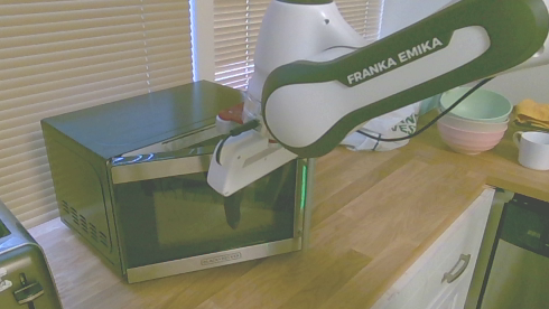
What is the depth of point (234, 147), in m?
0.56
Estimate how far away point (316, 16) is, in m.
0.49
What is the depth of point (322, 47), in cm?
51.1
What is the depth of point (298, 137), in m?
0.44
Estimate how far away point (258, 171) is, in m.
0.63
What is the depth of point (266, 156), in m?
0.62
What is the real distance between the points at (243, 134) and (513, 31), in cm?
32.3
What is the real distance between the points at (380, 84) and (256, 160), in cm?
25.1
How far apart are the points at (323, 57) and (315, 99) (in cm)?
6.9
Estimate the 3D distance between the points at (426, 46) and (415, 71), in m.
0.02
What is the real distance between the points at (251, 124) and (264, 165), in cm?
7.9
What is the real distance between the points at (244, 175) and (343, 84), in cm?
23.7
